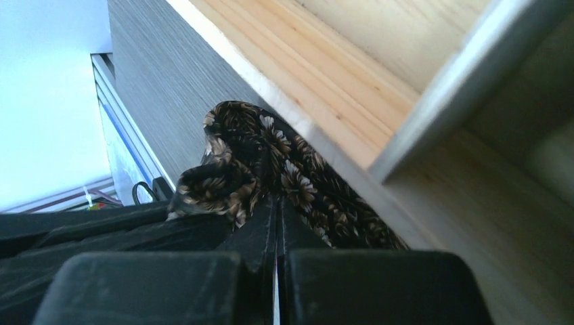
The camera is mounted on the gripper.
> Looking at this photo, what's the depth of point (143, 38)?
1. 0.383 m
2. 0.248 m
2
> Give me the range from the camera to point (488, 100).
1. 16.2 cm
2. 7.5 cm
2
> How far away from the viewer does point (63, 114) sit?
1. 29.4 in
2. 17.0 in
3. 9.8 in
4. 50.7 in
2
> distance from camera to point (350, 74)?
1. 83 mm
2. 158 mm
1
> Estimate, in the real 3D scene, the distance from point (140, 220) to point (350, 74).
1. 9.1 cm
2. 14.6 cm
1
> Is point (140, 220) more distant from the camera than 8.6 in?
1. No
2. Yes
1
